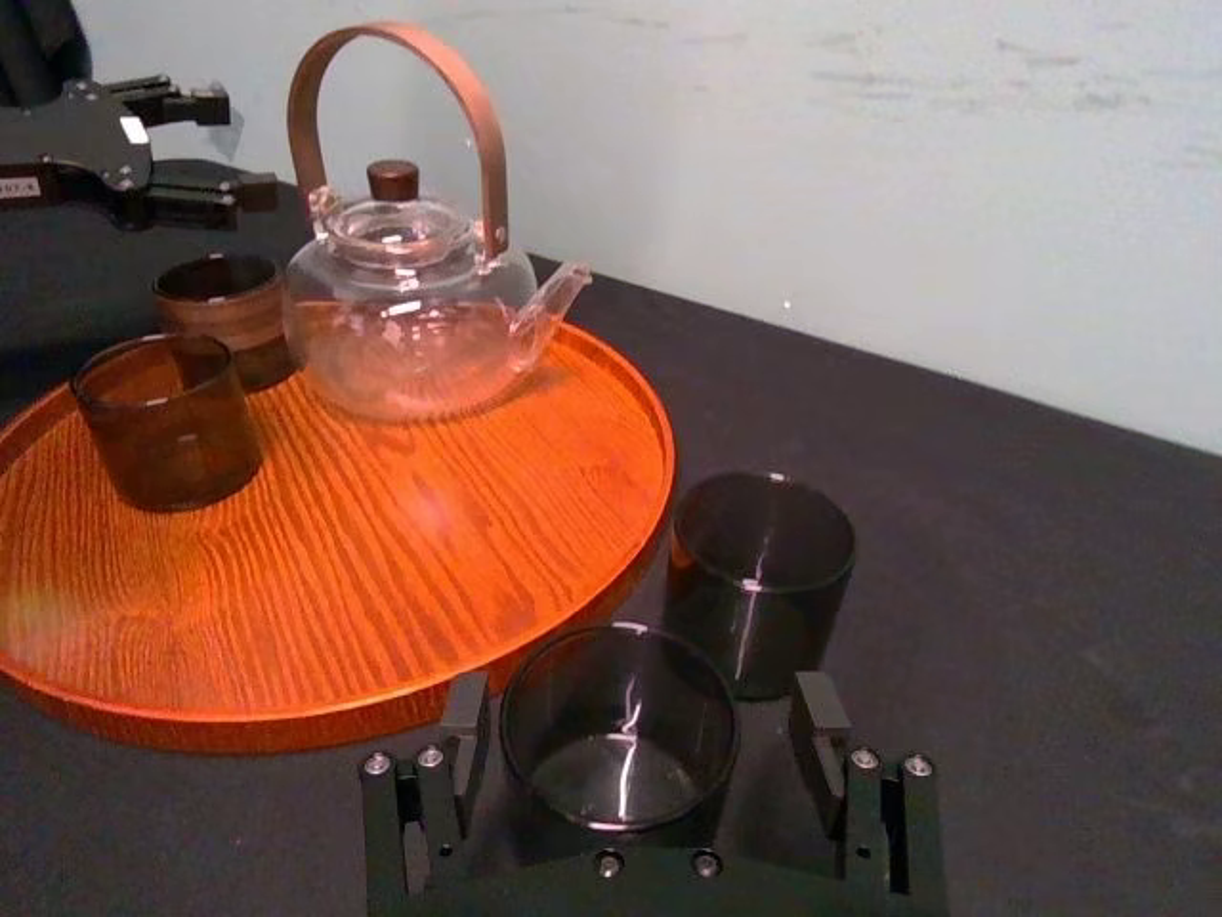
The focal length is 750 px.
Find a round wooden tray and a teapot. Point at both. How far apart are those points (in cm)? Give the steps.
Round wooden tray: at (302, 612), depth ≈ 30.3 cm
Teapot: at (417, 316), depth ≈ 38.5 cm
Gap in the image plane ≈ 13.9 cm
Depth gap = 38.5 - 30.3 = 8.2 cm
Total distance = √(gap in the image plane² + depth gap²) = √(13.9² + 8.2²) = 16.1 cm
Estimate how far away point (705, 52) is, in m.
0.479
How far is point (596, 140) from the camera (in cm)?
55.7
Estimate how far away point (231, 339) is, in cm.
41.0
